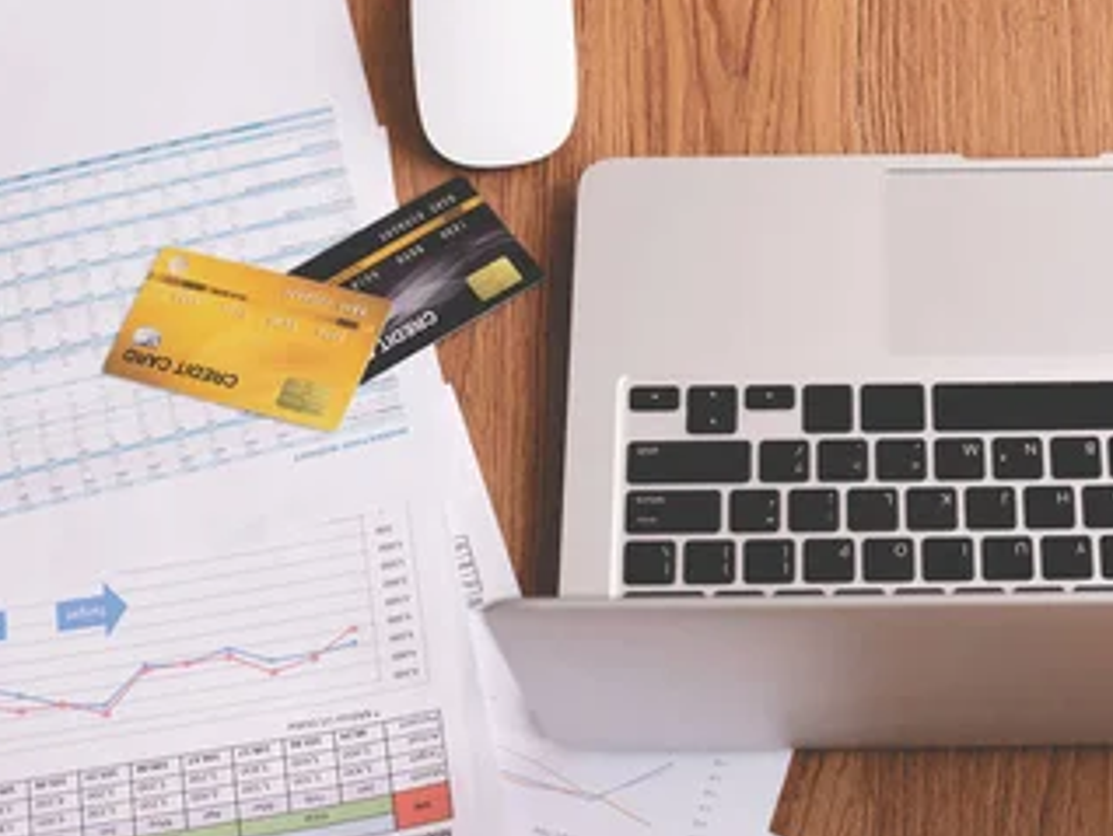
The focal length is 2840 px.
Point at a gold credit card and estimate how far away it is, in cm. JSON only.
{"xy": [246, 337], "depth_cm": 94.8}
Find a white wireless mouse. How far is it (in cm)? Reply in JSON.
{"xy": [495, 40], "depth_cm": 98.0}
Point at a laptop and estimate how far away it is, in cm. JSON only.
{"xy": [1055, 456], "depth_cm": 91.4}
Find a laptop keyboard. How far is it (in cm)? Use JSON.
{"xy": [1048, 487], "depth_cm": 90.9}
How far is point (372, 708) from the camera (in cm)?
90.5
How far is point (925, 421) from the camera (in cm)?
91.9
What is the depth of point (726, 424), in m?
0.918
